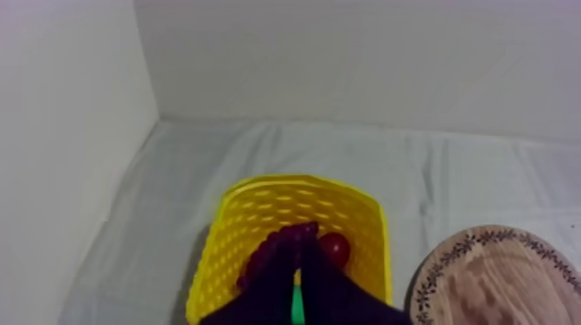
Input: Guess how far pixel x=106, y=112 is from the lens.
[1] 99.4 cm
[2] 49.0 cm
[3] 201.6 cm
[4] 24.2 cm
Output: 2
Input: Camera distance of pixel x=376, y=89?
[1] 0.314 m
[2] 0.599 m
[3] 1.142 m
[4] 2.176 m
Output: 2
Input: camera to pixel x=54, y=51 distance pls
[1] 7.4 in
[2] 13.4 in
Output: 2
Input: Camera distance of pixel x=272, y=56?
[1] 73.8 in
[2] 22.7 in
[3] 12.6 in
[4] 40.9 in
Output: 2
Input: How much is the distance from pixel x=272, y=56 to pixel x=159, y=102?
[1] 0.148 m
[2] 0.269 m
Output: 2
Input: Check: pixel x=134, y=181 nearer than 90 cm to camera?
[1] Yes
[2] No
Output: 1
